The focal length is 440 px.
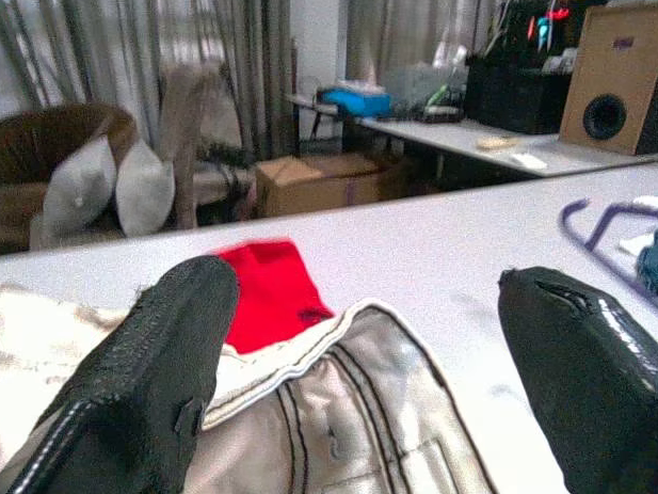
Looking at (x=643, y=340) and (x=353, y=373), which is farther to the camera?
(x=353, y=373)

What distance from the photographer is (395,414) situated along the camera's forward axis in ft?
0.507

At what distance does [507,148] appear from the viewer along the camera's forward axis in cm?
107.0

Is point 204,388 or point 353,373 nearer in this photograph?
point 204,388

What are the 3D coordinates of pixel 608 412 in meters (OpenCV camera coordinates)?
(0.042, 0.025, 0.065)

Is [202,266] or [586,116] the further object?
[586,116]

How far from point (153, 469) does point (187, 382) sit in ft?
0.045

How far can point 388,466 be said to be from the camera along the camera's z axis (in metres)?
0.150

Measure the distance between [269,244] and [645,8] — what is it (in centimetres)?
97.2

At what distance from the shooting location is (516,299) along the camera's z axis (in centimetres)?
9.2

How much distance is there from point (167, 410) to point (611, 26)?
1.235 meters

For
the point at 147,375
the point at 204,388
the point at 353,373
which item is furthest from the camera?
the point at 353,373

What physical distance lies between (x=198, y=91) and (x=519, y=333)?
1.201 meters

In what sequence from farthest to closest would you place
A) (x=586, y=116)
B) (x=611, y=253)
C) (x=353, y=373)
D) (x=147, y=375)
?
(x=586, y=116)
(x=611, y=253)
(x=353, y=373)
(x=147, y=375)

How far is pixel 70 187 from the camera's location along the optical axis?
109.8 centimetres

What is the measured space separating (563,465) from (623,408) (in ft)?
0.074

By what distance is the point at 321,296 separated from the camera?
0.459 metres

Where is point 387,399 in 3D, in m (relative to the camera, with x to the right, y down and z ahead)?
(0.021, 0.055, 0.156)

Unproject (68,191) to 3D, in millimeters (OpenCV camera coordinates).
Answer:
(-655, -139, 1098)

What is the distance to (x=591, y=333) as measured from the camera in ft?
0.225

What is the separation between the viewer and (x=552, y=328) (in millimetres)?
78

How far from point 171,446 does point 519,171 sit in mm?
968

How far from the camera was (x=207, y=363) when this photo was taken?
85 mm
